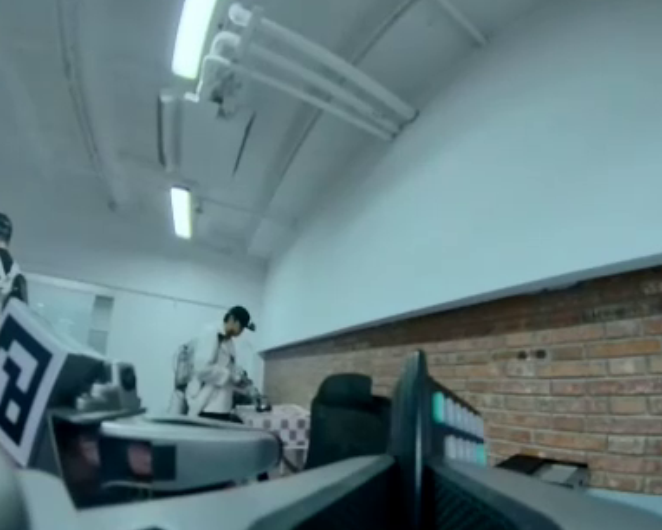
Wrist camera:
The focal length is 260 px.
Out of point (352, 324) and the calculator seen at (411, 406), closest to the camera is the calculator seen at (411, 406).
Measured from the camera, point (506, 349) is 73.6 centimetres away.
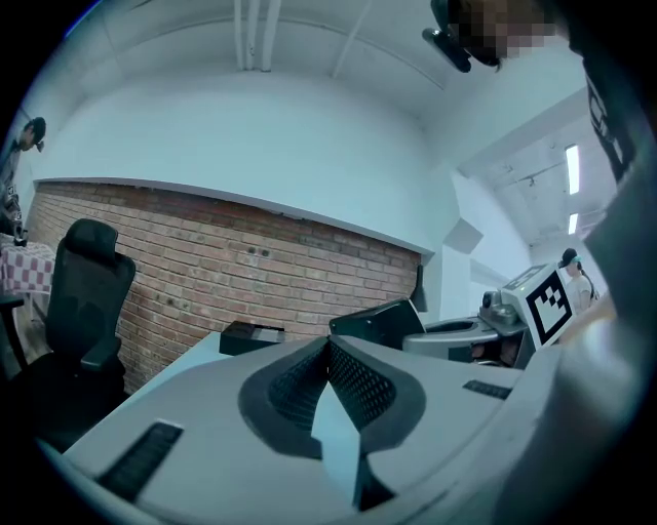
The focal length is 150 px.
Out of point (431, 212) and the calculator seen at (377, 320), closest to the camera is the calculator seen at (377, 320).
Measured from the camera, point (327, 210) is 72.8 centimetres away.
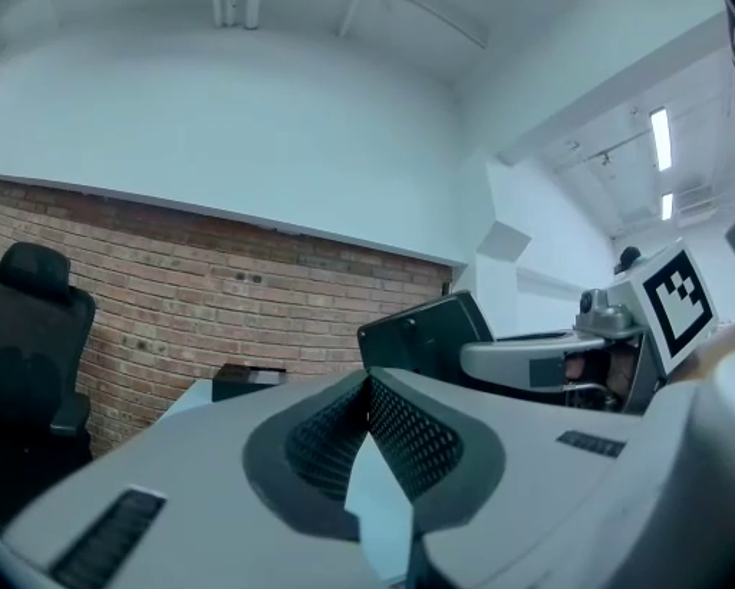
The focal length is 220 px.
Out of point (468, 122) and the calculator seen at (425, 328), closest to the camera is the calculator seen at (425, 328).
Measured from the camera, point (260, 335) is 82.4 centimetres away.
